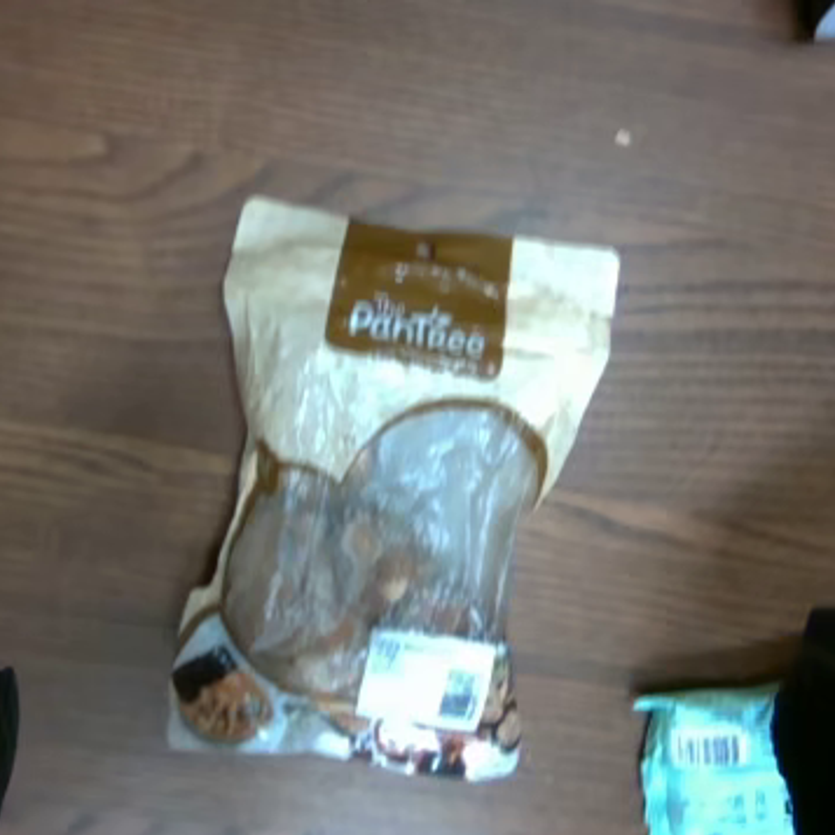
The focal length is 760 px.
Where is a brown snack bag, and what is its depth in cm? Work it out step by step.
Pixel: (422, 340)
Endpoints: (356, 757), (428, 233)
Size in pixels = √((428 - 356)² + (757 - 233)²) = 529 px
Actual size ≈ 21.5 cm
Distance from the camera = focal length × actual size / size in pixels = 760 × 21.5 / 529 = 30.9 cm
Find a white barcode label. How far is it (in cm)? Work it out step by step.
Pixel: (702, 747)
Endpoints: (672, 747), (747, 747)
Size in pixels = 747 - 672 = 75 px
Actual size ≈ 3.0 cm
Distance from the camera = focal length × actual size / size in pixels = 760 × 3.0 / 75 = 30.4 cm
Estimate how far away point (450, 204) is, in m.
0.33
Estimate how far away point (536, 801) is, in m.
0.34
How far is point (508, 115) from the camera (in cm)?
32.8
